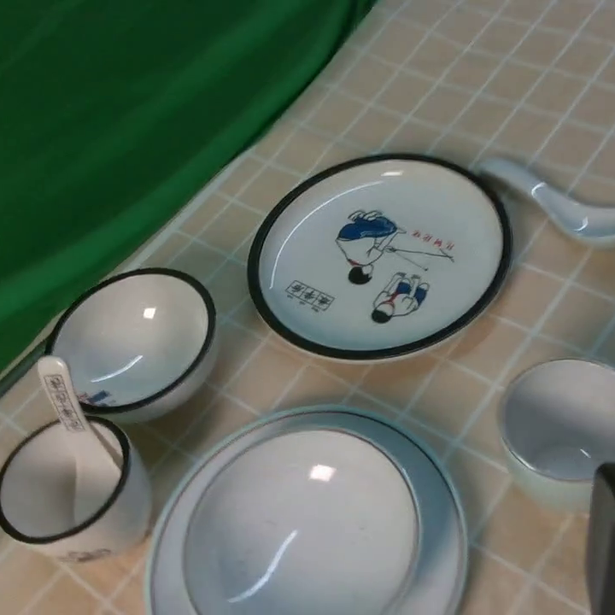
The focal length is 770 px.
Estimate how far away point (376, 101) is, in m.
0.676
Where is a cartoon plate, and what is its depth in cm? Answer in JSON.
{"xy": [380, 256], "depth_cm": 56.3}
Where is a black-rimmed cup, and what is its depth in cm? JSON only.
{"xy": [120, 524], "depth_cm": 41.4}
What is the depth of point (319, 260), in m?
0.570
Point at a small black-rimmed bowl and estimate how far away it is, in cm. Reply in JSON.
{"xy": [131, 342], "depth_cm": 52.8}
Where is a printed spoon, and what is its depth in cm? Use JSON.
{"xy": [61, 398], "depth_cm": 41.9}
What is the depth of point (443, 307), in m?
0.525
